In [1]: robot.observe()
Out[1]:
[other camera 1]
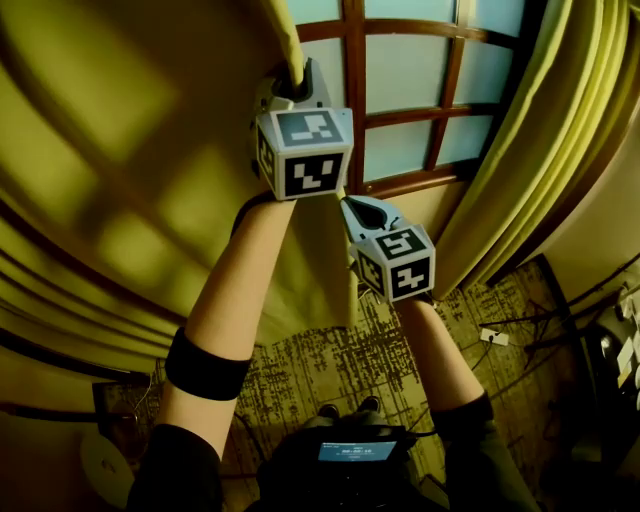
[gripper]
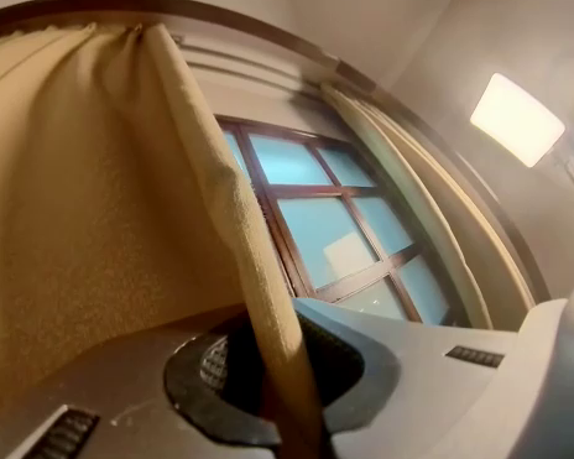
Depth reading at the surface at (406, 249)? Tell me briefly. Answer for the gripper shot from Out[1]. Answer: Close to 0.573 m.
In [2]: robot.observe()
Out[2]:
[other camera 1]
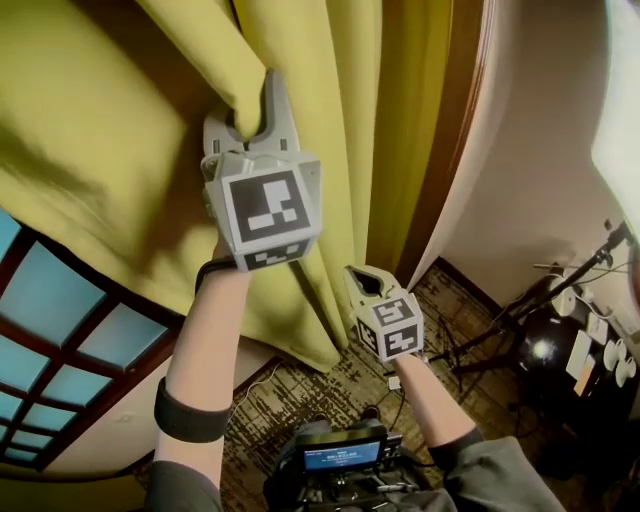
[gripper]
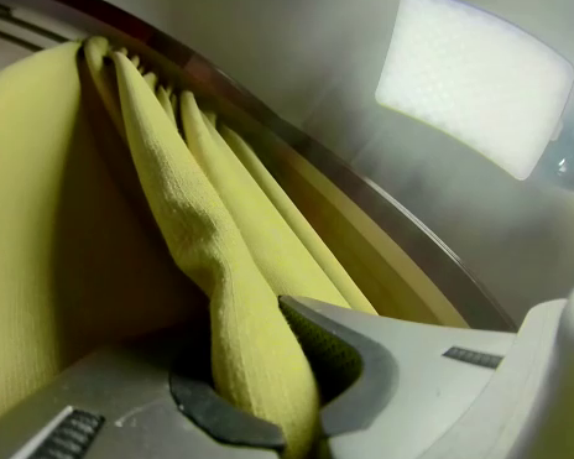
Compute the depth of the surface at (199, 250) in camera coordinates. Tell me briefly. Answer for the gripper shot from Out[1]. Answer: Close to 0.130 m.
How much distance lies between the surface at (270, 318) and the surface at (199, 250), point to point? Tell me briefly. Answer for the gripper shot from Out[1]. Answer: About 0.077 m.
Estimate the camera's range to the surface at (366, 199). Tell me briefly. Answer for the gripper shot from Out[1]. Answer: That's 0.618 m.
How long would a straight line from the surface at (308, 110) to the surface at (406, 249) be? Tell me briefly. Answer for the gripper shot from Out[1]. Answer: Roughly 0.799 m in a straight line.
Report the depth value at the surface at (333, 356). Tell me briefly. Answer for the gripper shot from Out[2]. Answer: I'd say 0.072 m.
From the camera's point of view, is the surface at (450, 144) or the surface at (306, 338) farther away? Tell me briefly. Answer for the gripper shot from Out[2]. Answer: It's the surface at (450, 144).
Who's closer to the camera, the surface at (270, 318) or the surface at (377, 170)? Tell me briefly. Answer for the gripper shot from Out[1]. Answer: The closer one is the surface at (270, 318).
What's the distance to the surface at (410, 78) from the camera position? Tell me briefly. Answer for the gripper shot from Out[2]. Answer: The depth is 0.287 m.
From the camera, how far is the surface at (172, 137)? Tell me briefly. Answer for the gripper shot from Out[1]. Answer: The camera is 0.125 m from the surface at (172, 137).
